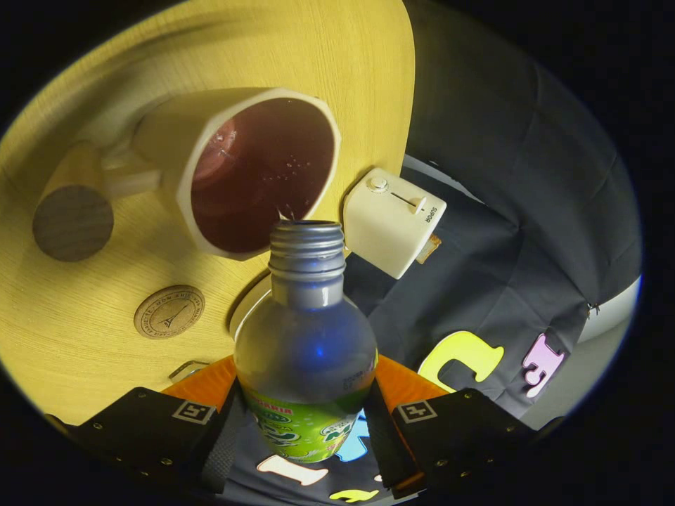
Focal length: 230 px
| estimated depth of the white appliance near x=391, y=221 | 40.5 centimeters. |
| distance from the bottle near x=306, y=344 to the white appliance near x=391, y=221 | 35.9 centimeters. |
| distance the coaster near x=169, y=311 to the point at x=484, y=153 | 101.5 centimeters. |
